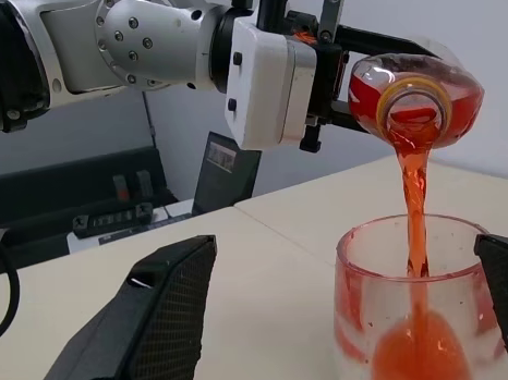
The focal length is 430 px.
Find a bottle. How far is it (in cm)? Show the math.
Pixel: (414, 100)
Edges: (349, 103), (480, 103)
Apparent span = 480 − 349 = 131 px
Physical span ≈ 6.0 cm
Depth = focal length × physical span ÷ apparent span = 430 × 6.0 ÷ 131 = 19.7 cm
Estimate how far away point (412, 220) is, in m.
0.198
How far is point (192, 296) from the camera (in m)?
0.085
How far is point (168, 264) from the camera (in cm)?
7.8
